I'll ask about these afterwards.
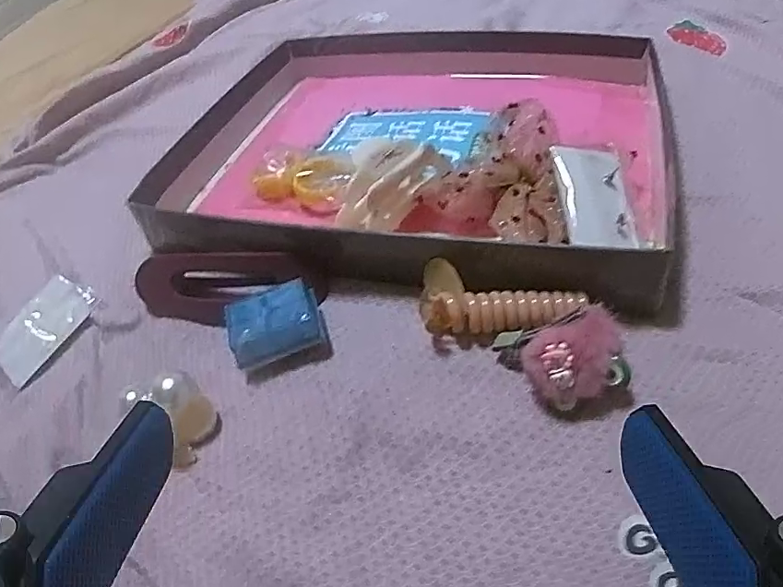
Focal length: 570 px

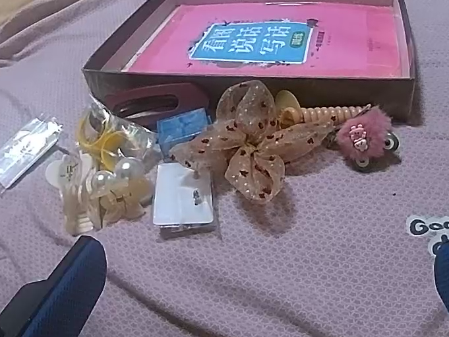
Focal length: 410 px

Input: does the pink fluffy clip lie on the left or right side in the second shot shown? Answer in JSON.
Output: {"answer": "right"}
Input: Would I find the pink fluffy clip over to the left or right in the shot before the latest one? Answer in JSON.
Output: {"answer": "right"}
